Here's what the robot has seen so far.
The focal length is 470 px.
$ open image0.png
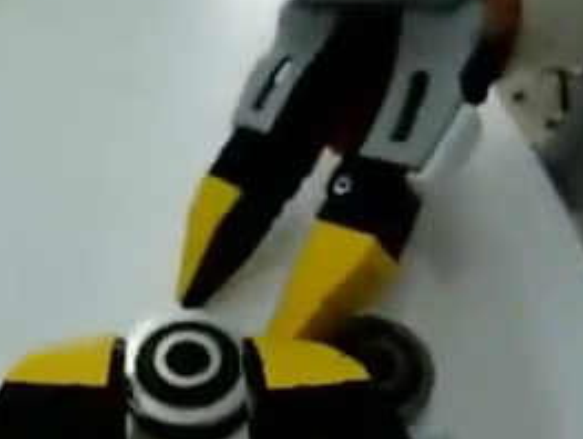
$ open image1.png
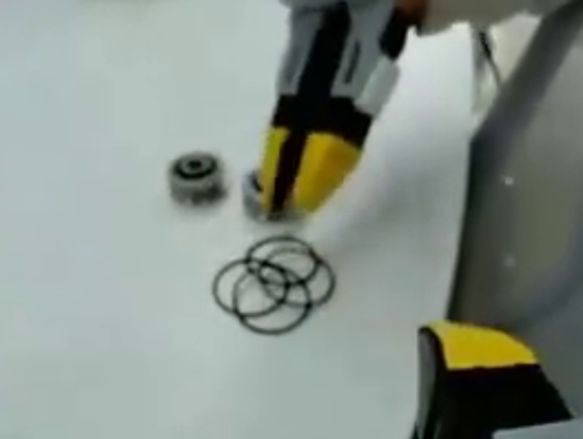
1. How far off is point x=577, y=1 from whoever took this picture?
30.4 cm.
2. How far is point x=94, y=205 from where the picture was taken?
31.9 cm.
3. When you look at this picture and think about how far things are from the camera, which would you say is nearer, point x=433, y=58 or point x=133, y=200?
Point x=133, y=200.
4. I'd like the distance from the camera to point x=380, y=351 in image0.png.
14.4 cm.
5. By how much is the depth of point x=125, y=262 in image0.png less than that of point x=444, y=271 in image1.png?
9.7 cm.
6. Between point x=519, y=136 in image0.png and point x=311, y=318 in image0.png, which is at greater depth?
Point x=519, y=136 in image0.png.
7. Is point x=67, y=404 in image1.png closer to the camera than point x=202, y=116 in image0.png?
Yes.
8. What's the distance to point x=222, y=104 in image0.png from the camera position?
28.0 cm.
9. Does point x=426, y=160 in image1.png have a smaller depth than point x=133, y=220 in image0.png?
No.
